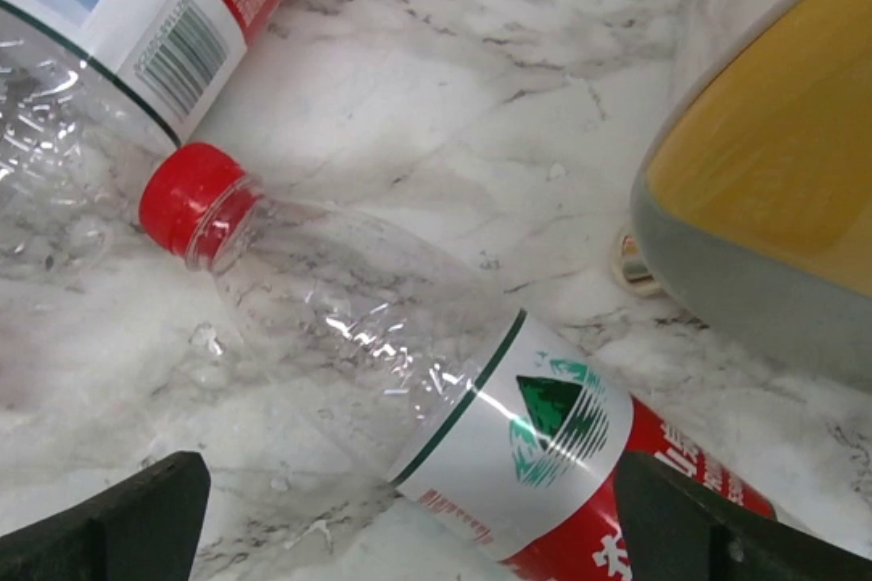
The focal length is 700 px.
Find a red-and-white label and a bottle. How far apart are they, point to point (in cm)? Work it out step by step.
Red-and-white label: at (510, 467), depth ≈ 17.5 cm
Bottle: at (60, 86), depth ≈ 17.3 cm
Offset in the image plane ≈ 14.8 cm
Depth offset = 17.5 - 17.3 = 0.2 cm
Total distance = sqrt(offset in the image plane^2 + depth offset^2) = sqrt(14.8^2 + 0.2^2) = 14.8 cm
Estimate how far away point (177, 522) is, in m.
0.13
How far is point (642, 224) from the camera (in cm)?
16.4
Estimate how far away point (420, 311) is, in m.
0.24
